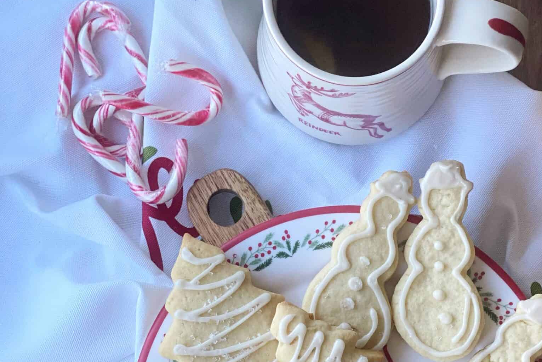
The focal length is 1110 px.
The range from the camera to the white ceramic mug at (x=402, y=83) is 50.1 centimeters.
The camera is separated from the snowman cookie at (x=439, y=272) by 52.7 centimeters.
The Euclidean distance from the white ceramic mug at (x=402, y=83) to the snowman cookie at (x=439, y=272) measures 9.0 centimeters.
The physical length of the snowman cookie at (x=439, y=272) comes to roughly 9.4 centimeters.
